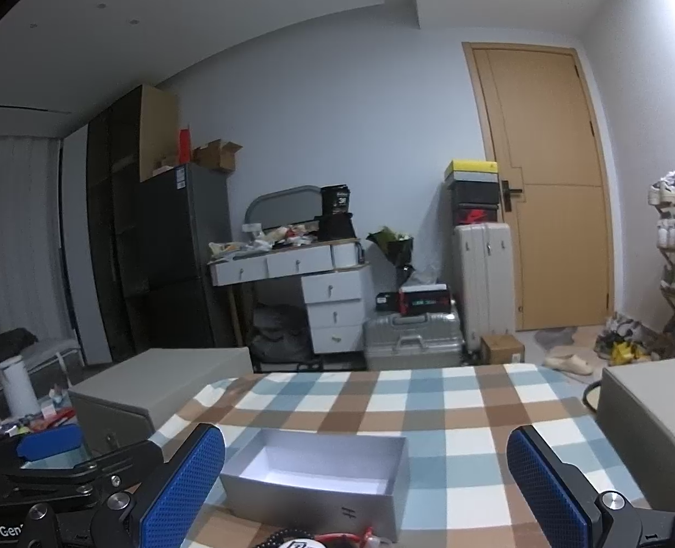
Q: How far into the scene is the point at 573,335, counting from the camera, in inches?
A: 71.9
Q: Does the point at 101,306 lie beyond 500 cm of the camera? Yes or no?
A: no
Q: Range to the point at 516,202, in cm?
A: 200.7
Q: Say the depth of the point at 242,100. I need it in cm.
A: 240.3
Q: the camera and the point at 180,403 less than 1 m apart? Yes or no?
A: yes
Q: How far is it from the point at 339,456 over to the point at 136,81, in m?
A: 3.284
